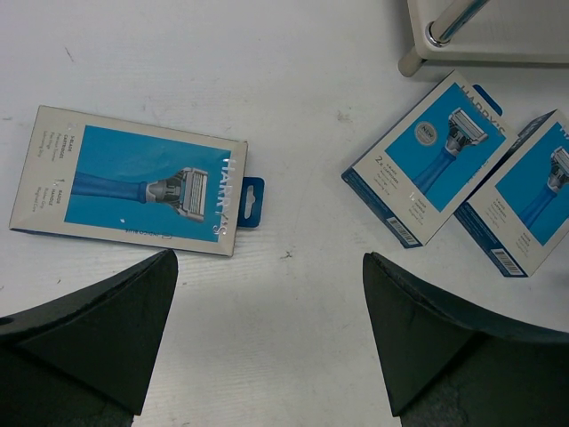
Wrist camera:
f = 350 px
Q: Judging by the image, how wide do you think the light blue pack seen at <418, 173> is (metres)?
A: 0.111 metres
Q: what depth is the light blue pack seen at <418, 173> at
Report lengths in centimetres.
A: 37.3 centimetres
